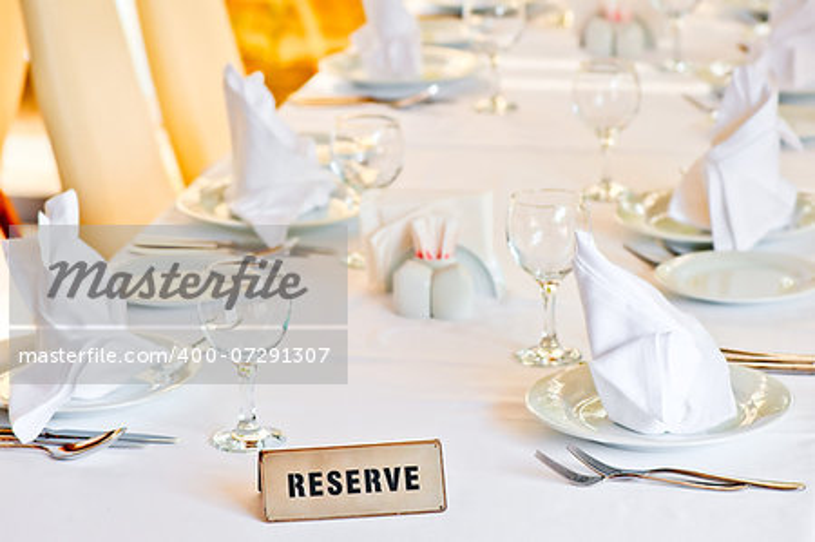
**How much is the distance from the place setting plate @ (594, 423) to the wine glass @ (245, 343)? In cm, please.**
29.5 centimeters

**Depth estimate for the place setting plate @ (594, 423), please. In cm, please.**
163.4 centimeters

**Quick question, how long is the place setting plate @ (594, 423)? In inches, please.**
8.5 inches

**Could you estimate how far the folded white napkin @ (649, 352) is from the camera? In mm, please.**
1609 millimeters

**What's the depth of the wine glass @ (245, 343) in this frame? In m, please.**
1.610 meters

